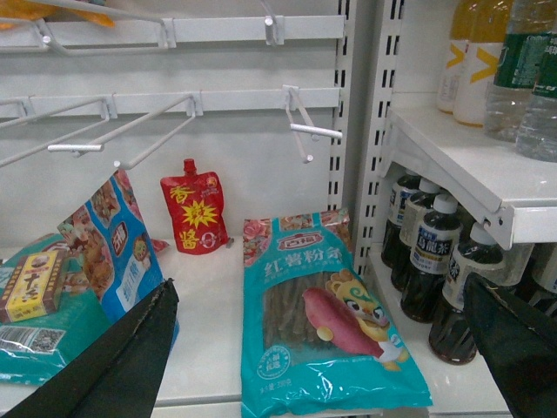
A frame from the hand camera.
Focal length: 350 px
Looking at the gripper, is the teal snack bag at pixel (x=39, y=346) off to its left or its right? Tell me briefly. Answer: Left, no doubt.
How much approach distance remains between the fingertips and the teal snack bag at pixel (x=39, y=346)? Round it. Tell me briefly. Answer: Estimated 0.19 meters.
For alignment with the teal noodle packet at pixel (x=324, y=348), would you move the gripper left or right? Answer in a sentence. Answer: The answer is right.
